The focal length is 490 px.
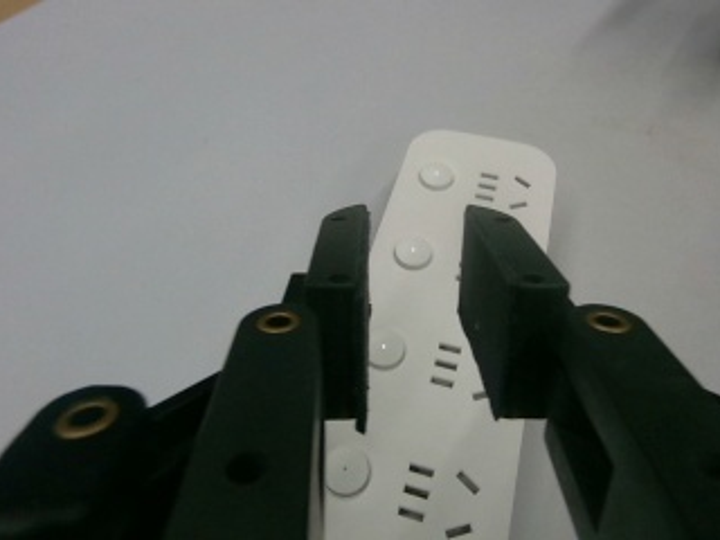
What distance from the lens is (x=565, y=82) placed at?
29.4 centimetres

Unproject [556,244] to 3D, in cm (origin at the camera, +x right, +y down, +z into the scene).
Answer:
(9.4, -1.2, 22.8)

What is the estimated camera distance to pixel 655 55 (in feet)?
0.993

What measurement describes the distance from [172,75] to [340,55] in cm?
11.1

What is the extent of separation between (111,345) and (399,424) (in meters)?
0.134

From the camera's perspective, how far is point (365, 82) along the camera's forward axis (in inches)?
12.06

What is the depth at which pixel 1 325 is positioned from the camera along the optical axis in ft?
0.740

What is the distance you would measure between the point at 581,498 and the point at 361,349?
0.134 ft

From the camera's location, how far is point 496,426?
0.155 metres

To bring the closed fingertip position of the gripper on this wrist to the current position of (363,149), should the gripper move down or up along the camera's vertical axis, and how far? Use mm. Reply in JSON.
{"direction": "up", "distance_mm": 62}

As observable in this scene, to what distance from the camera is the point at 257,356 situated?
0.070 meters

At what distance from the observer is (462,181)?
0.698ft

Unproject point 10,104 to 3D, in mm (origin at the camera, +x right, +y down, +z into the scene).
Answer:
(-221, -105, 317)

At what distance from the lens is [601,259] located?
22.1cm

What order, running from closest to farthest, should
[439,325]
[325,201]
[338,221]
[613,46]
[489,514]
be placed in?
1. [338,221]
2. [489,514]
3. [439,325]
4. [325,201]
5. [613,46]

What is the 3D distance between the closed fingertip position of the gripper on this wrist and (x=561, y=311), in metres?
0.038

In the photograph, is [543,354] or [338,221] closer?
[543,354]

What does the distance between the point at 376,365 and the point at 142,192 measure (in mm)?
172

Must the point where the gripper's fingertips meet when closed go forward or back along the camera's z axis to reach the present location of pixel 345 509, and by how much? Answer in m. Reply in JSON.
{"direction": "forward", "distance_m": 0.038}

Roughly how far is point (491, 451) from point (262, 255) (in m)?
0.138

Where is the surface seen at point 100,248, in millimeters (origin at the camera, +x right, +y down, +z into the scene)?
(-128, -11, 246)

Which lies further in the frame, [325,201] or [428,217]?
[325,201]

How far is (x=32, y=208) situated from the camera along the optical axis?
265mm

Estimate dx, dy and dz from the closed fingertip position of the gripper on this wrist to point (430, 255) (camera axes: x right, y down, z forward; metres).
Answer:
(0.018, -0.001, 0.084)

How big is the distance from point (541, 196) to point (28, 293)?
238mm

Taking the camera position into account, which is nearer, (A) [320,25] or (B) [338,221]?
(B) [338,221]

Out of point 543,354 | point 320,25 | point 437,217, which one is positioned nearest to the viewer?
point 543,354
